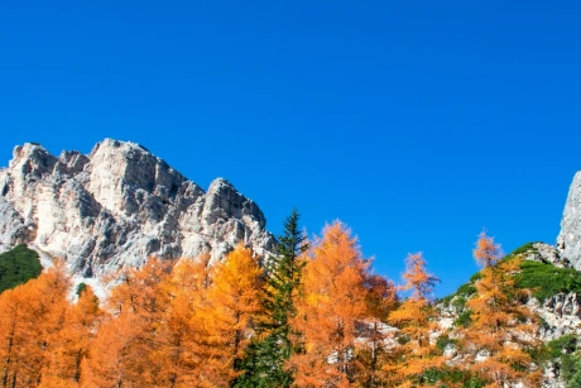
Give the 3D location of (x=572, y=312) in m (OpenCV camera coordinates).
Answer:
(25.92, 10.93, 48.81)

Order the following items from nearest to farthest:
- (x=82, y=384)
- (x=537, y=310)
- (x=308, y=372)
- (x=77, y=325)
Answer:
1. (x=308, y=372)
2. (x=82, y=384)
3. (x=77, y=325)
4. (x=537, y=310)

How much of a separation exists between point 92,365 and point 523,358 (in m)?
14.8

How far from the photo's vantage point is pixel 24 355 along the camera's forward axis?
2681 cm

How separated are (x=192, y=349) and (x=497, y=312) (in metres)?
10.7

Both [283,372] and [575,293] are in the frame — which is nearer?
[283,372]

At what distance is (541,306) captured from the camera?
49233 mm

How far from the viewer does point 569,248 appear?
64777 millimetres

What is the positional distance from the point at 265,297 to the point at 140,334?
5.59 metres

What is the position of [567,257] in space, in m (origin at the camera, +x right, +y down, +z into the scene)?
(33.38, 7.63, 64.29)

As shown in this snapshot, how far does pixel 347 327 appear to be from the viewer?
55.1 ft

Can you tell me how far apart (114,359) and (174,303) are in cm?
283

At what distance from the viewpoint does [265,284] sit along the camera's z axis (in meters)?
24.5

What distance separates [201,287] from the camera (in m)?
26.4

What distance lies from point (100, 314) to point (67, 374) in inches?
117

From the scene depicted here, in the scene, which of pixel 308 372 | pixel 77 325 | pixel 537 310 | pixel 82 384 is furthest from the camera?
pixel 537 310

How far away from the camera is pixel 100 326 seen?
83.3 feet

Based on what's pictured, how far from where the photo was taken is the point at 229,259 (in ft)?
76.4

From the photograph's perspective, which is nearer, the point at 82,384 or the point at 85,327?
the point at 82,384

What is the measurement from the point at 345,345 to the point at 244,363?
493 centimetres

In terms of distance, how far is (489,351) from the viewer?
19.2 m

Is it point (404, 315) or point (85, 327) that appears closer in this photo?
point (404, 315)

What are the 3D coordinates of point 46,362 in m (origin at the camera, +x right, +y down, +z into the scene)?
(-10.98, 7.69, 27.11)
